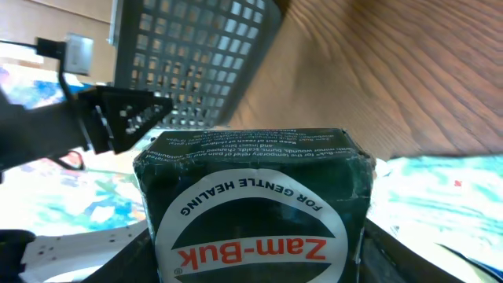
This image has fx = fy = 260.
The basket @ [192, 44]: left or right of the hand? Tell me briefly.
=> The basket @ [192, 44]? left.
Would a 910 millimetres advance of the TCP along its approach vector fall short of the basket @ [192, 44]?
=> no
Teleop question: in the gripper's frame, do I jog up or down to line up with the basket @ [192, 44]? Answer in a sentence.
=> Shift up.
